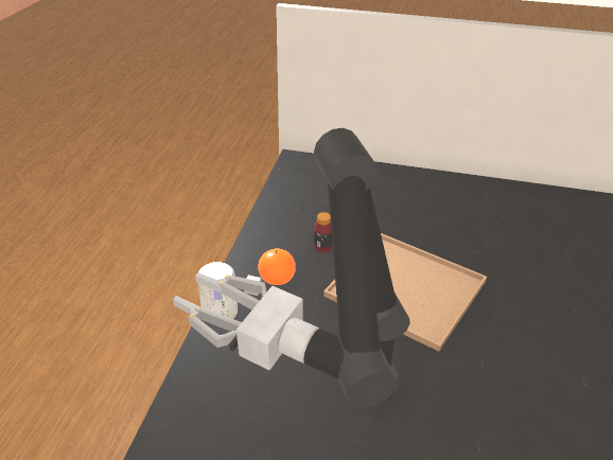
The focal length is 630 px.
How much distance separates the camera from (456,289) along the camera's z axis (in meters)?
1.365

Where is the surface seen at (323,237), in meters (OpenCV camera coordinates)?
(0.040, 0.018, 1.432)

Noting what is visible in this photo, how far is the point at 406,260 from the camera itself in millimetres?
1438

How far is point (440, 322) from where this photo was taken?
1.290 m

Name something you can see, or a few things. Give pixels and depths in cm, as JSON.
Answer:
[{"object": "bottle", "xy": [322, 233], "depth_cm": 142.5}]

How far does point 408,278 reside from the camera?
54.80 inches

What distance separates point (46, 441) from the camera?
78.18 inches

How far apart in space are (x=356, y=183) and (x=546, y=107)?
0.945 metres

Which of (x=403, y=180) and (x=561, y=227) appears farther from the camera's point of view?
(x=403, y=180)

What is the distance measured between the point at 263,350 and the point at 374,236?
0.768 feet

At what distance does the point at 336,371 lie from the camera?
0.779 metres

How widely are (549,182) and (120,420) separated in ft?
4.931

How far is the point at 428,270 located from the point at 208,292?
501 mm

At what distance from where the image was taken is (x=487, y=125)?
1.622 metres

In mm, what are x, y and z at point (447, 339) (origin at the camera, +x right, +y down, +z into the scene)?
(279, 218, 1258)

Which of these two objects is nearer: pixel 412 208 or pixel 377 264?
pixel 377 264

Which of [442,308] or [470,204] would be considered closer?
[442,308]

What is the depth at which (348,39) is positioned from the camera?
156.8 centimetres
